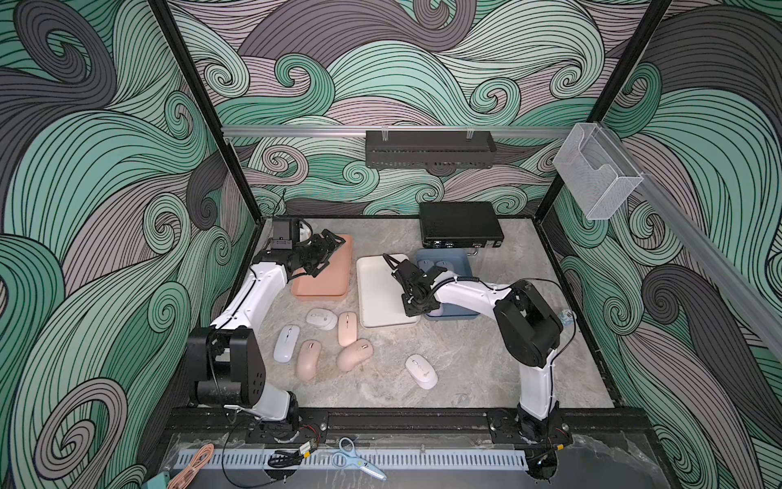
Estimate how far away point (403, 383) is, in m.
0.822
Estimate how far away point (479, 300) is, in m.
0.567
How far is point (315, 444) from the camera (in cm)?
71.4
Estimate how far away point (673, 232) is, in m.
0.660
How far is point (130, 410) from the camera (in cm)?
65.7
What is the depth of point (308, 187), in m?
1.167
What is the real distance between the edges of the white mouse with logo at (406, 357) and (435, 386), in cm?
10.7
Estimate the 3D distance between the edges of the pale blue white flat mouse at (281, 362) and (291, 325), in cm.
10.6
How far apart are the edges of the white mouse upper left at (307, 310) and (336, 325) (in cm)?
11.0
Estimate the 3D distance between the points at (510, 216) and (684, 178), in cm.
60.3
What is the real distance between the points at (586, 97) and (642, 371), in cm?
78.9
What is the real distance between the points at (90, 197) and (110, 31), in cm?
35.2
